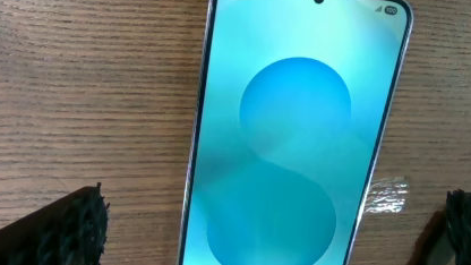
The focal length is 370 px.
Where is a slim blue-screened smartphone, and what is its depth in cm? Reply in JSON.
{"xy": [307, 37], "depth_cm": 12.7}
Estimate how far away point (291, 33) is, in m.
0.13
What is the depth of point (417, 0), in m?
0.14
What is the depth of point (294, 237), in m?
0.15
